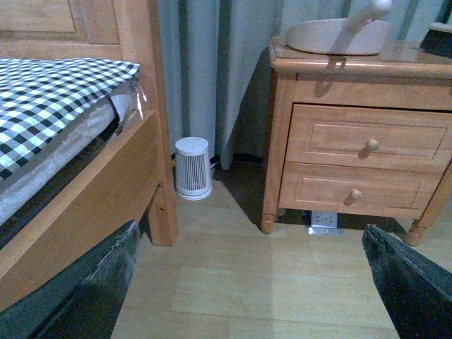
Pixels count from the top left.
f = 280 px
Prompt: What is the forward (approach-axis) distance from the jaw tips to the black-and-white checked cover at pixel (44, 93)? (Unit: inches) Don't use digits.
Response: ten inches

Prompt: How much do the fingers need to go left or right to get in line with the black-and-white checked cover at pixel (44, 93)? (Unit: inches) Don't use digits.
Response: left by nine inches

